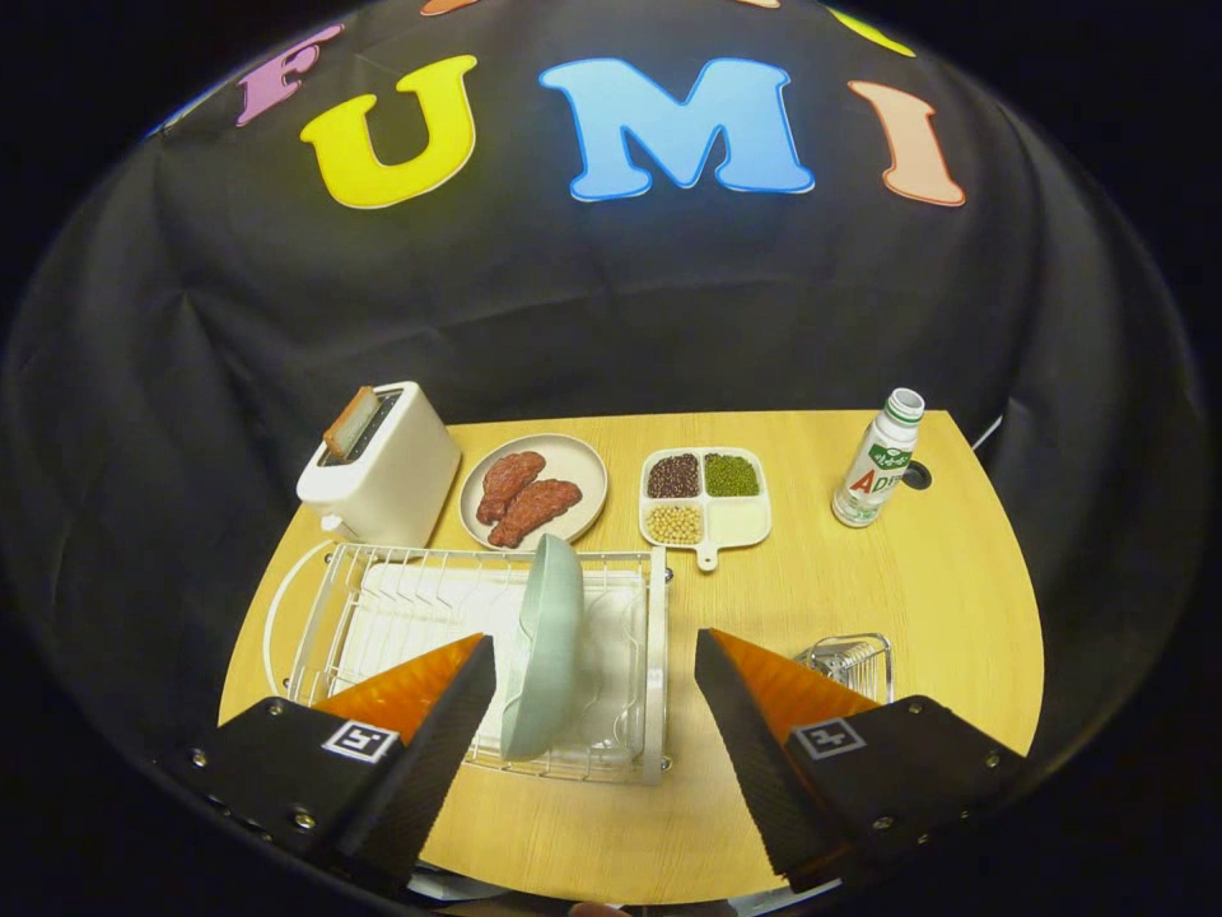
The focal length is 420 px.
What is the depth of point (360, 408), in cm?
47.4
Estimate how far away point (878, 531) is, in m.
0.428
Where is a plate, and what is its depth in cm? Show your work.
Pixel: (572, 456)
Edges: (460, 509), (606, 476)
Apparent size = sqrt((606 - 460)^2 + (509 - 476)^2) = 150 px
True size ≈ 20.3 cm
Depth = focal length * true size / apparent size = 420 * 20.3 / 150 = 56.8 cm
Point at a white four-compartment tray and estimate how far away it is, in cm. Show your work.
Pixel: (741, 513)
Edges: (638, 509), (770, 509)
Apparent size = 770 - 638 = 132 px
True size ≈ 15.9 cm
Depth = focal length * true size / apparent size = 420 * 15.9 / 132 = 50.6 cm
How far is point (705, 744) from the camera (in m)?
0.296
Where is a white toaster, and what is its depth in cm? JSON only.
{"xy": [373, 488], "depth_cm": 41.8}
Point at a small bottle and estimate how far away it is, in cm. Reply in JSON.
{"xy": [872, 479], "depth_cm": 37.0}
